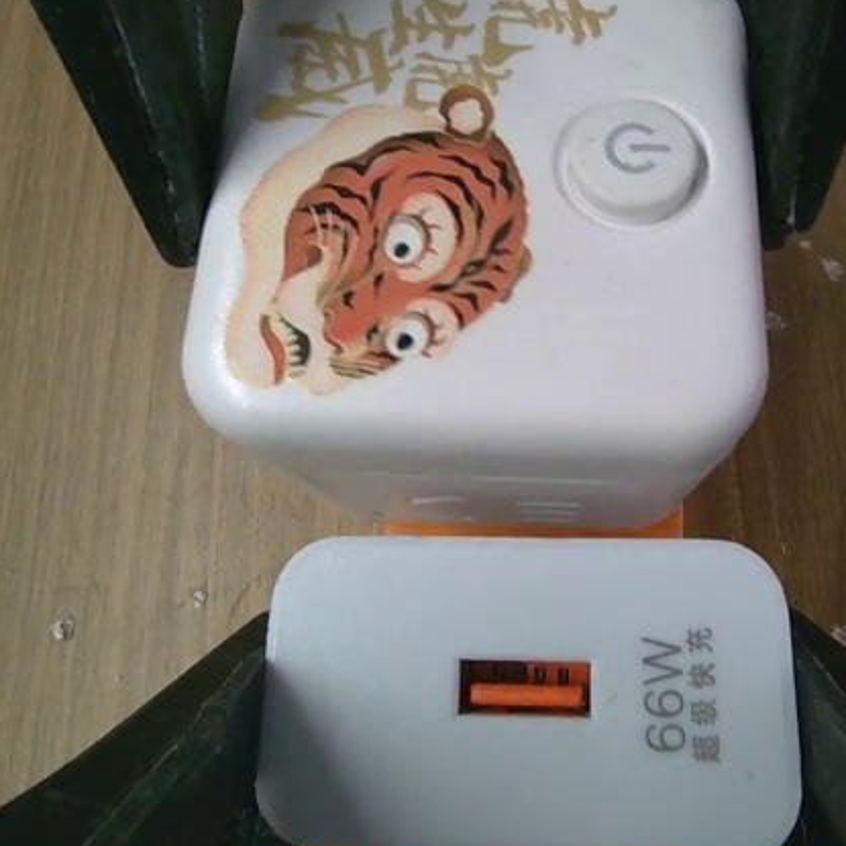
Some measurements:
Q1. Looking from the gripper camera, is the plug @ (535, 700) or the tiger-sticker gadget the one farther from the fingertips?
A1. The tiger-sticker gadget.

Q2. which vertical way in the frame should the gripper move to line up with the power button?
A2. Up.

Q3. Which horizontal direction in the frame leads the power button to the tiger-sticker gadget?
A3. Left.

